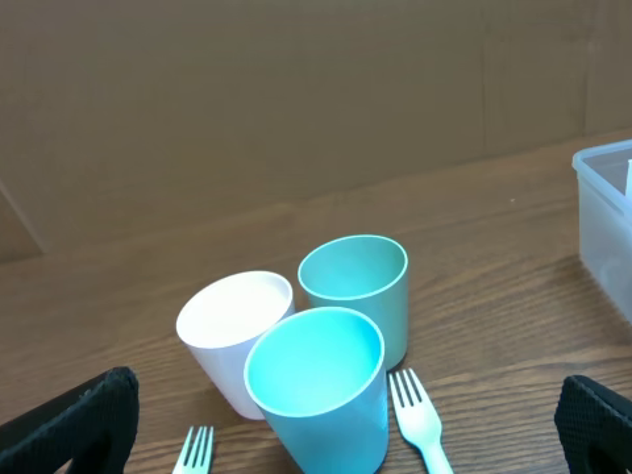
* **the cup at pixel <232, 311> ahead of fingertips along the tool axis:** 178 mm.
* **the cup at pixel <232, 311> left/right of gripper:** Left.
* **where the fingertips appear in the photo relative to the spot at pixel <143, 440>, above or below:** Above.
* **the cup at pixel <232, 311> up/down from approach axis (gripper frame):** 107 mm down.
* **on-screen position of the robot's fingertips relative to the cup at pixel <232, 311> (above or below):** Below.
